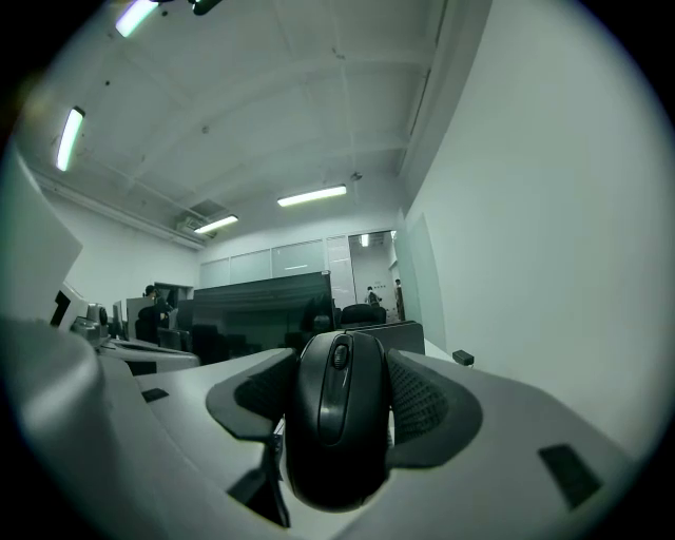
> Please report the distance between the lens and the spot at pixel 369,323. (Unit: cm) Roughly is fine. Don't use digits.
one hundred fifty centimetres
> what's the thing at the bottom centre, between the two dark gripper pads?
it's a black computer mouse with a scroll wheel.
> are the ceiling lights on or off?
they're on
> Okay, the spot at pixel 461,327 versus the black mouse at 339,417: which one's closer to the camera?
the black mouse at 339,417
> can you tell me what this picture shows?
a fisheye view from a gripper around a black computer mouse, in a white office with monitors, ceiling lights and a few people in the background.
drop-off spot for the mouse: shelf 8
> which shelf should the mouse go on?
shelf 8
